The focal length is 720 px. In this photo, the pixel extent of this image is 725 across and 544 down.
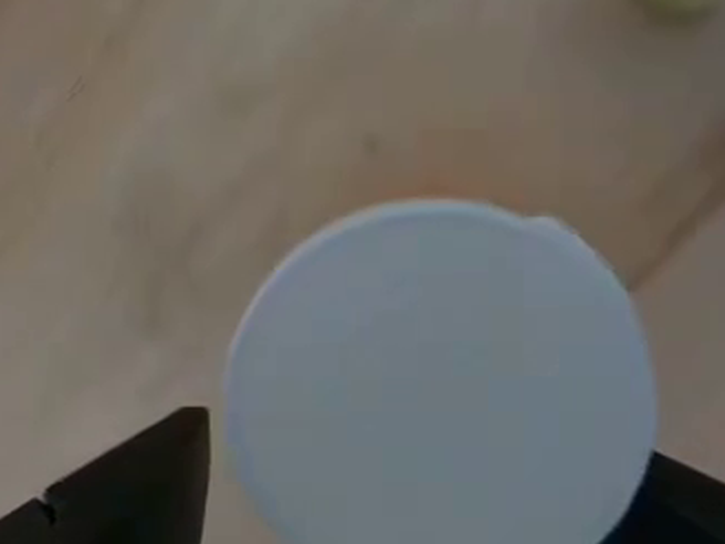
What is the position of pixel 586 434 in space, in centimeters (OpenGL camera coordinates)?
(2.3, -1.7, -7.4)

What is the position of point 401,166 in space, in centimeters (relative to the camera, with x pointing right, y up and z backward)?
(0.7, 2.0, -14.1)

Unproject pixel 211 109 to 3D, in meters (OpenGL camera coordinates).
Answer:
(-0.030, 0.031, -0.140)

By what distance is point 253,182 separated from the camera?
14.2 centimetres

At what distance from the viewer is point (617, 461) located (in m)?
0.07

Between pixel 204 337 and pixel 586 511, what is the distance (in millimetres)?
94

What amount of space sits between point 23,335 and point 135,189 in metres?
0.04

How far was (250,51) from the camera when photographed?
0.14m

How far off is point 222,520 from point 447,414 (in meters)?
0.10

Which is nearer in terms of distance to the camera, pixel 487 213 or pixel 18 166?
pixel 487 213

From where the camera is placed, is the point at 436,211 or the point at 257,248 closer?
the point at 436,211

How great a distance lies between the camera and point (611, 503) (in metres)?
0.07

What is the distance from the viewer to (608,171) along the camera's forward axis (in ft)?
0.46

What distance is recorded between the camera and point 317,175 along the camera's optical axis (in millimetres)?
142

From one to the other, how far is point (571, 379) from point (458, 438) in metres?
0.01

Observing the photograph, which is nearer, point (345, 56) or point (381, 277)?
point (381, 277)

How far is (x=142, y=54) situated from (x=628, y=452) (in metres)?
0.11

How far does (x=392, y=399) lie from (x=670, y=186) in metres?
0.09

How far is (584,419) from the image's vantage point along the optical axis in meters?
0.07

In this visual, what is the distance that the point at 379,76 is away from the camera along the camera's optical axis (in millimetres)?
138

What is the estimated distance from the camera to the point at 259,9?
0.447ft
